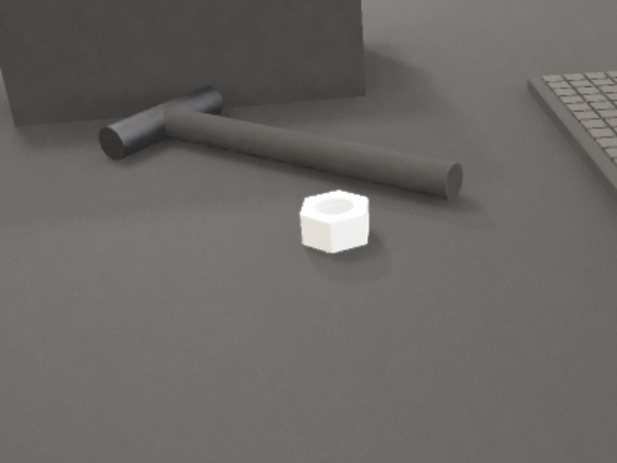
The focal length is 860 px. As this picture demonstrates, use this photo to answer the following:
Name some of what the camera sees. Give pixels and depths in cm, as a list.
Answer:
- nut [334, 227]: 50.3 cm

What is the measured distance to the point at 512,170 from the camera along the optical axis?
1.957 feet

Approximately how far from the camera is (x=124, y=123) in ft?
2.18

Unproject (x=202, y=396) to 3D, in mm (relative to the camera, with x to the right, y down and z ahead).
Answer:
(-48, 75, 400)

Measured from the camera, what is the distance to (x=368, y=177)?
0.58 metres

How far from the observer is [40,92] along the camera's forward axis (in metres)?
0.74

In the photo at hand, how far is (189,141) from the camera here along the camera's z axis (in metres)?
0.68

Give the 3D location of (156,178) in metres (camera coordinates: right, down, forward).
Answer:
(-0.108, -0.038, 0.631)

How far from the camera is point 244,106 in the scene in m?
0.76

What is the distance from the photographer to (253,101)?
76.0 cm

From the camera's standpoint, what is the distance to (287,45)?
2.426 feet
